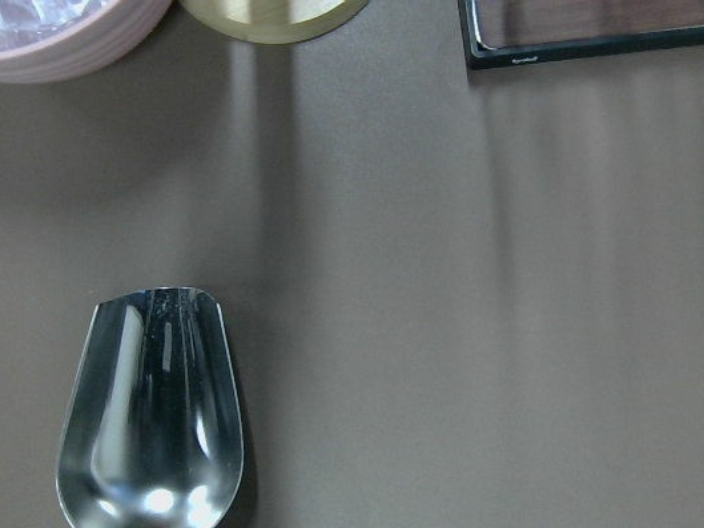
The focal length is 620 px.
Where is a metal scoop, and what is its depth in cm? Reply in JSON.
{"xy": [151, 462], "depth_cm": 33.0}
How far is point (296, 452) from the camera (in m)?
0.364
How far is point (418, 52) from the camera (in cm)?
37.7
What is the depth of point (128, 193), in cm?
36.7
